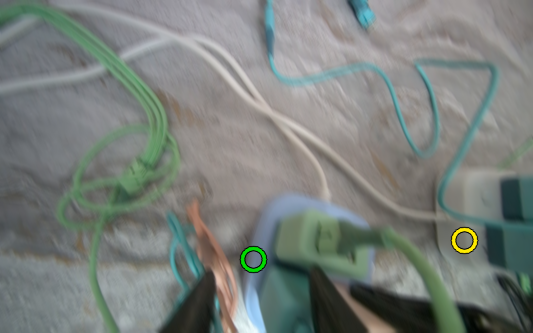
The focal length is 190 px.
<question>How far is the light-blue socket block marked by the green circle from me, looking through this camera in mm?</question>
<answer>125</answer>
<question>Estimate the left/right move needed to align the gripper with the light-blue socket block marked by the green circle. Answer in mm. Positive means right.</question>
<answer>-4</answer>
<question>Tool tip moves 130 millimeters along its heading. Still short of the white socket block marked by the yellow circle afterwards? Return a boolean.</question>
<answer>False</answer>
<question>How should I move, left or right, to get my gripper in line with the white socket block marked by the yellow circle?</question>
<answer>right</answer>
